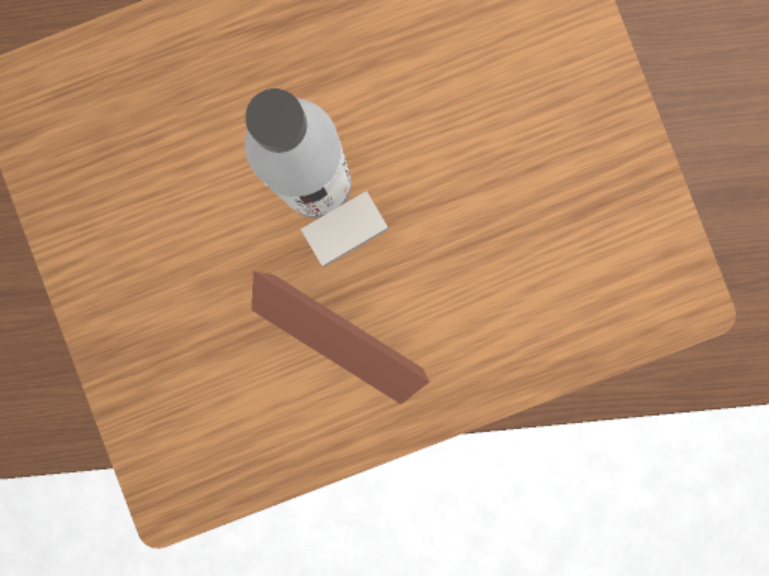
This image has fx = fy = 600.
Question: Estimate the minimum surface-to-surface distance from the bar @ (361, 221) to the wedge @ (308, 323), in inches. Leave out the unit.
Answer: 1.1

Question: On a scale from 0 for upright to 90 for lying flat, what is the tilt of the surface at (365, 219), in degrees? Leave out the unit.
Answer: 90

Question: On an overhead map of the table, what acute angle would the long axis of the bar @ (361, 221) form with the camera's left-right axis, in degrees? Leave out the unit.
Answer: 30

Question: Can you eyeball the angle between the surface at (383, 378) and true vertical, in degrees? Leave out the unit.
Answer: 25

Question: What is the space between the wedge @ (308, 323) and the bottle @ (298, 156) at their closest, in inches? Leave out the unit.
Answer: 2.1

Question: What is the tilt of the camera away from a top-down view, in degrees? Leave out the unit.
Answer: 1

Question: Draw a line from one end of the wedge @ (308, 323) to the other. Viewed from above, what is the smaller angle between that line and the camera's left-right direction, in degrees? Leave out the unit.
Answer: 32

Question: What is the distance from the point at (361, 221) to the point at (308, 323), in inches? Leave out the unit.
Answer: 3.6

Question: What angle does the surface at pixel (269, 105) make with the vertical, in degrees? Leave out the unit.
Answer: 90

